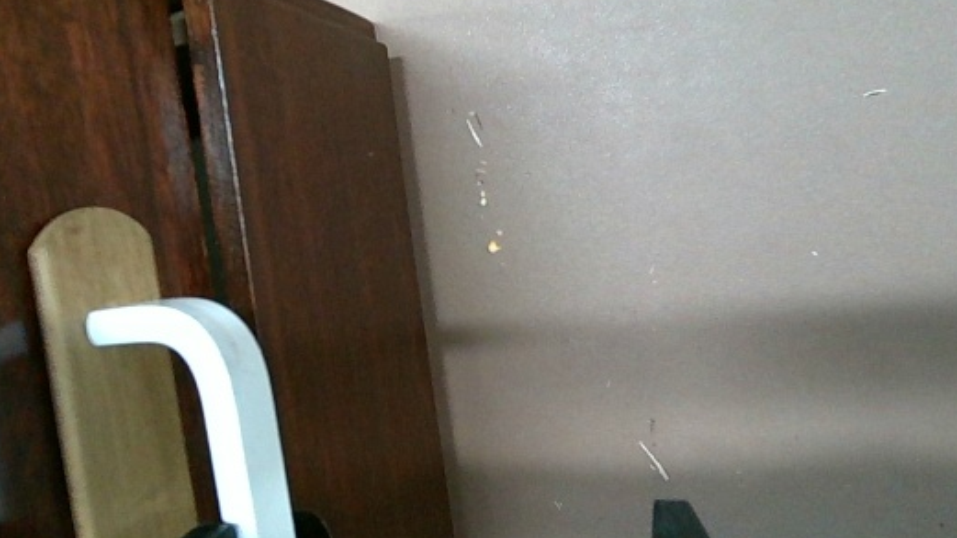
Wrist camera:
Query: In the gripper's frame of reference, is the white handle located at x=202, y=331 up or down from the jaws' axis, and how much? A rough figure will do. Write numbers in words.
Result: Up five centimetres
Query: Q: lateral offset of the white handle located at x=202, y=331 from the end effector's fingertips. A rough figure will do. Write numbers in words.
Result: Left four centimetres
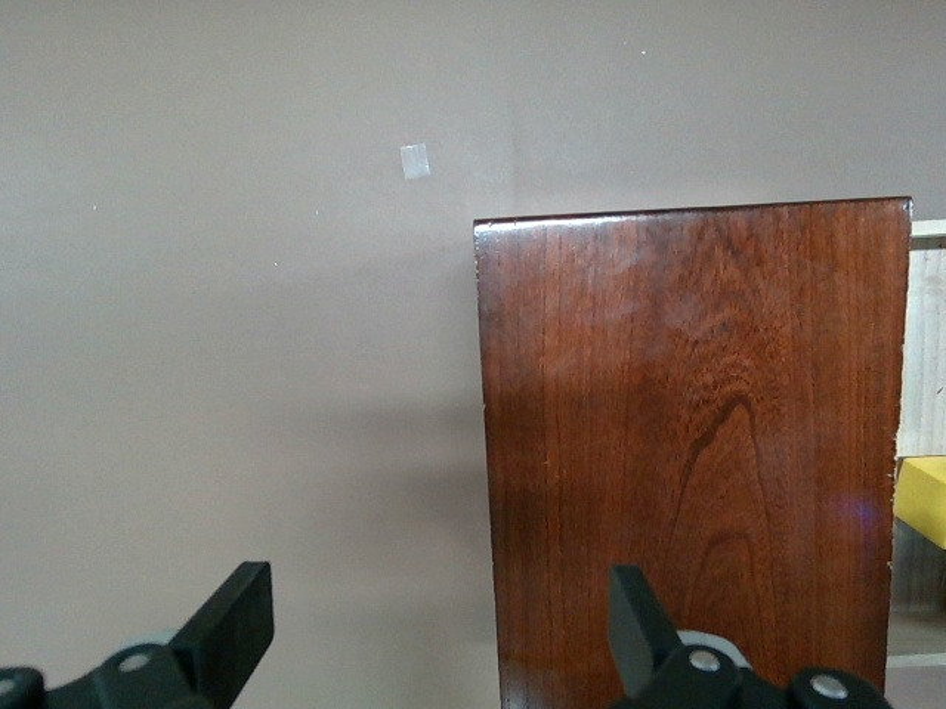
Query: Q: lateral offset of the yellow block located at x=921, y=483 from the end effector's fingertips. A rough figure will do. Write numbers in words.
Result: Right thirty-three centimetres
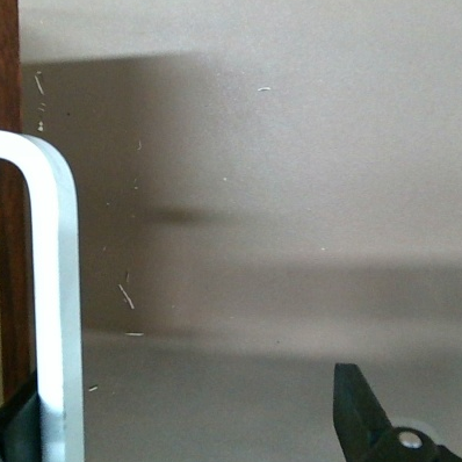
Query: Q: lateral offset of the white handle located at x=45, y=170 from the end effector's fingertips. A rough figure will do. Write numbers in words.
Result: Left four centimetres
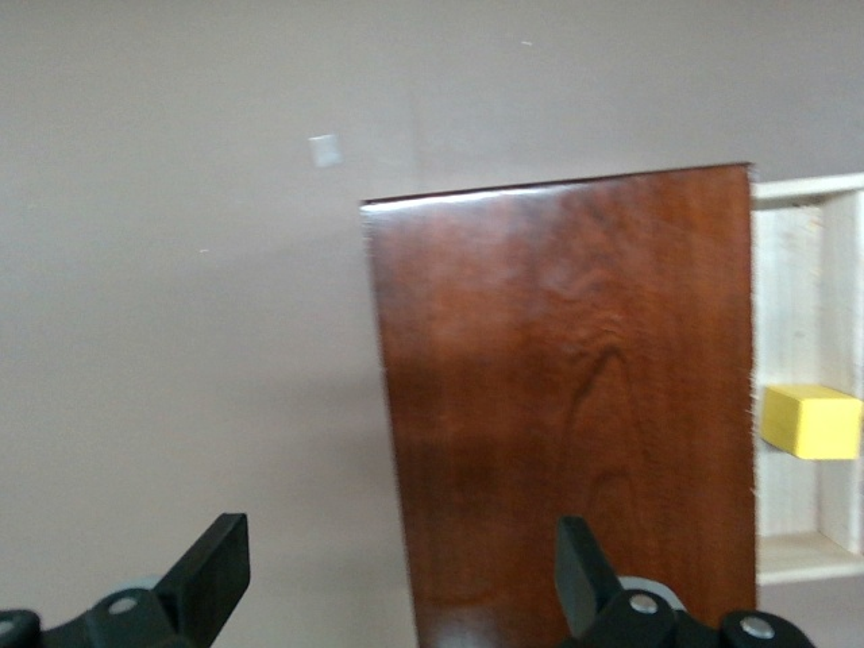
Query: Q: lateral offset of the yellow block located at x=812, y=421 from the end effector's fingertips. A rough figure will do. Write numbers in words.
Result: Right thirty centimetres
